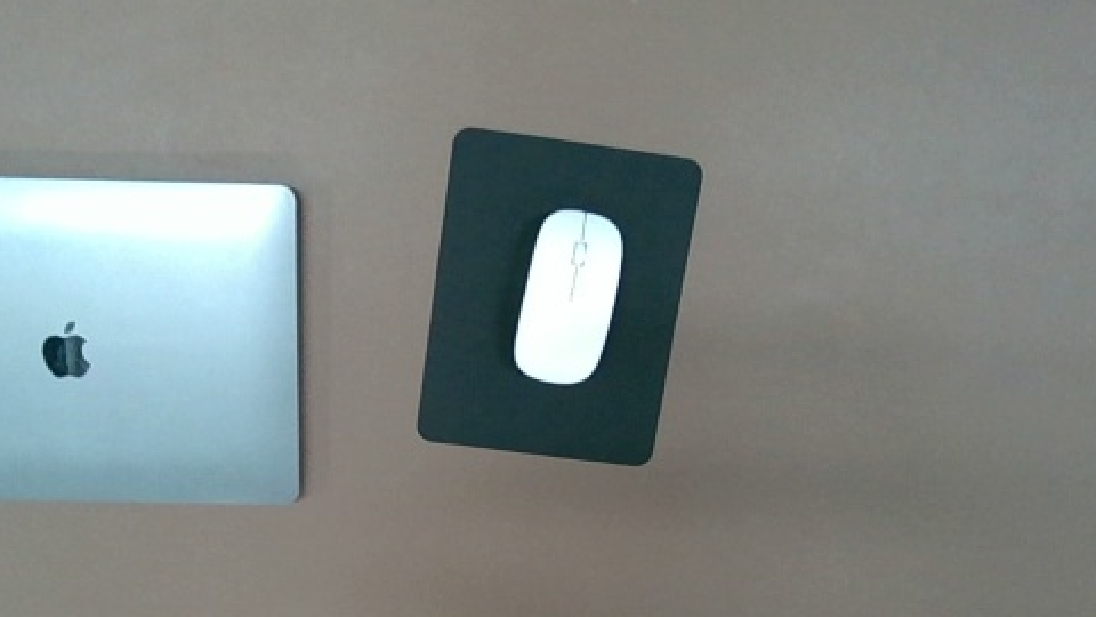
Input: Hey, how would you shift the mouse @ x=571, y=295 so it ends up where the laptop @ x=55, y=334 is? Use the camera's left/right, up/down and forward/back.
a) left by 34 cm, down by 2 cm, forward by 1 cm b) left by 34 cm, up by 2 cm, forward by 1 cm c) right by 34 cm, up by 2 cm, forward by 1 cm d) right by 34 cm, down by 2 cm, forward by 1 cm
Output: a
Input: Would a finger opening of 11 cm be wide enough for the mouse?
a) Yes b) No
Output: a
